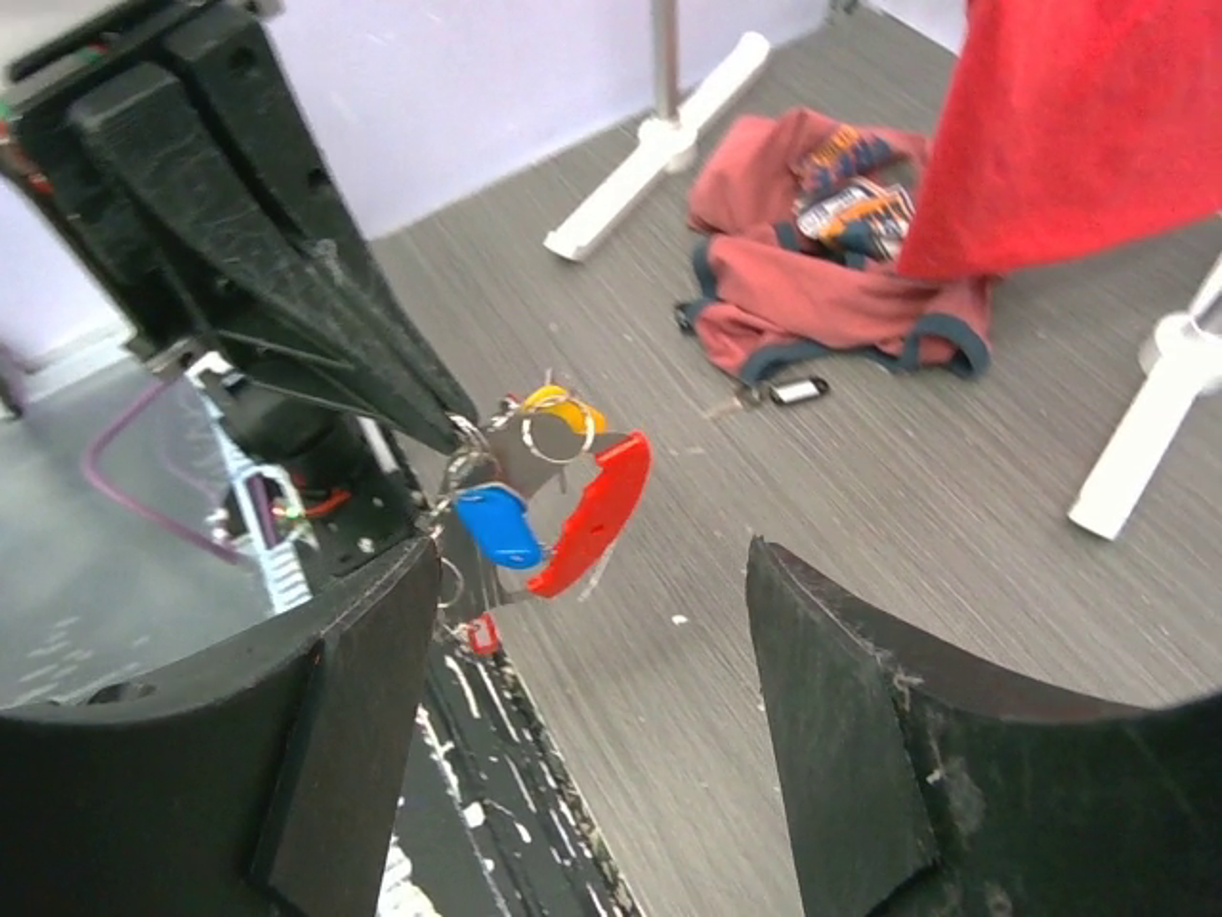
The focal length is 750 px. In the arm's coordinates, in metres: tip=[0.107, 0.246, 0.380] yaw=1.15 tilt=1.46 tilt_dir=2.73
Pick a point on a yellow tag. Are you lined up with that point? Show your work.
Yellow tag: at (569, 411)
Spot straight below the gripper: (680, 828)
Error right in the image ~ -0.015 m
Error up in the image ~ 0.082 m
Image right, in the arm's axes = (cos(yaw), sin(yaw)) = (cos(1.15), sin(1.15)) = (0.408, 0.913)
Image up, in the arm's axes = (-sin(yaw), cos(yaw)) = (-0.913, 0.408)
Move = error right * image right + error up * image up = -0.015 * (0.408, 0.913) + 0.082 * (-0.913, 0.408) = (-0.081, 0.020) m
New position = tip + move = (0.107, 0.246) + (-0.081, 0.020) = (0.026, 0.266) m
Length of the move = sqrt((-0.081)**2 + 0.020**2) = 0.083 m
Lined up (within 0.02 m)? 0.083 >= 0.02, so no
